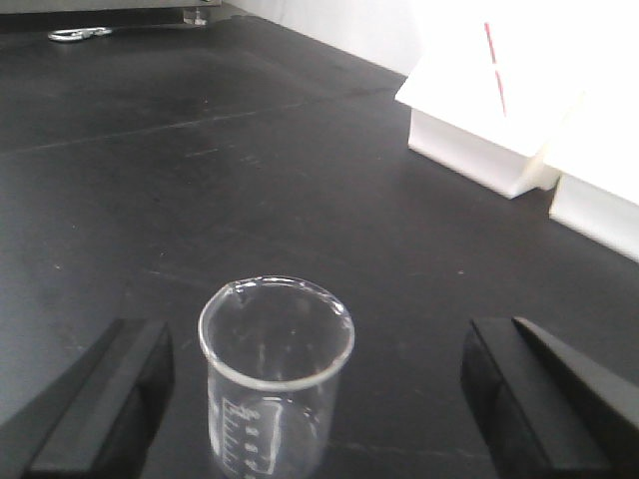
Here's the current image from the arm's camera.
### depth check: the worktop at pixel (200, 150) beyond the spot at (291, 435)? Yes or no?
yes

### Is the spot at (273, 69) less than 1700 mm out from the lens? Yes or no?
yes

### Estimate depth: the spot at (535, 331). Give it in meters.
0.099

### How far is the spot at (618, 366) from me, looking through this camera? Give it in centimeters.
29.5

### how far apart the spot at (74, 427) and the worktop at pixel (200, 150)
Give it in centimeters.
42.1

